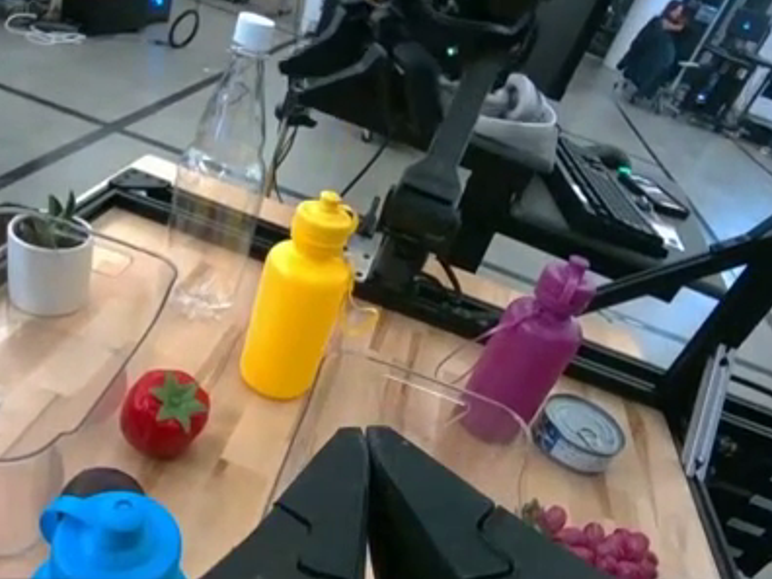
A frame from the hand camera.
Query: Seen from behind a backlit sign showing this photo, does the blue bottle at pixel (112, 531) appear to the left or right of the cap at pixel (324, 225)?
Result: right
Query: If the cap at pixel (324, 225) were nudged slightly to the right from the camera's view, would the cap at pixel (324, 225) and the blue bottle at pixel (112, 531) end up further apart or closer together?
Result: further apart
Query: Which has less clearance from the photo's bottom edge, the cap at pixel (324, 225) or the blue bottle at pixel (112, 531)?
Result: the blue bottle
Query: Turn the image a quarter turn anticlockwise: which of the cap at pixel (324, 225) or the blue bottle at pixel (112, 531) is then nearer the left-hand edge?
Result: the cap
